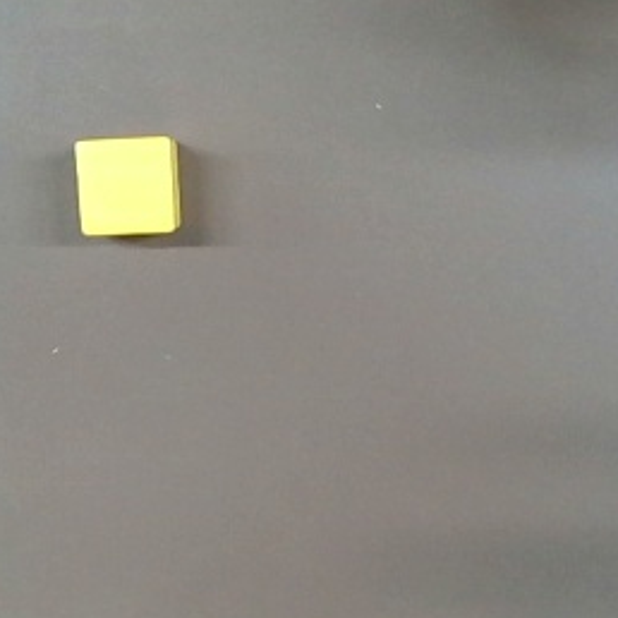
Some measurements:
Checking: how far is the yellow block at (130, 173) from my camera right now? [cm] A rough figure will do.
48 cm
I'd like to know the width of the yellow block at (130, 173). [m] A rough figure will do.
0.05 m
